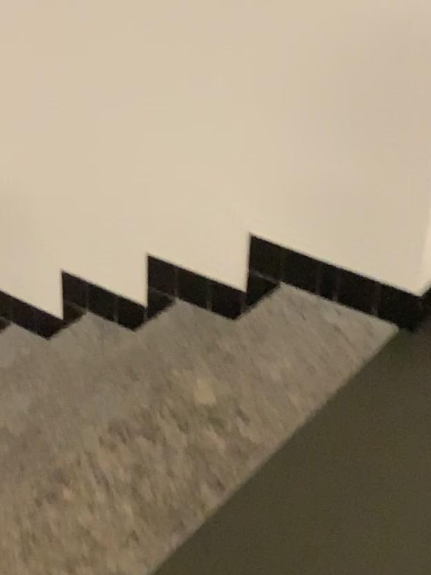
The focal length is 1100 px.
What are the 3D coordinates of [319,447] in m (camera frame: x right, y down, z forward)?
(0.19, 0.30, 2.07)

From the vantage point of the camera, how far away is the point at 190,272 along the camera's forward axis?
2.76 m

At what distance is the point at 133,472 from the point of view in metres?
2.00

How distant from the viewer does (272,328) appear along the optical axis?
242cm

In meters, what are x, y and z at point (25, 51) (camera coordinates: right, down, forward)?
(-0.48, -0.60, 2.77)

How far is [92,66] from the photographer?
8.73 ft

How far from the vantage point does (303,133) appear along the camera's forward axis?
2379 millimetres

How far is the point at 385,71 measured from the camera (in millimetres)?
2192

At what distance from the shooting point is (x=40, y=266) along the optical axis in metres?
3.09

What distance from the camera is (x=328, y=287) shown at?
2535 mm

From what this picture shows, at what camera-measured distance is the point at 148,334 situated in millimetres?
2536
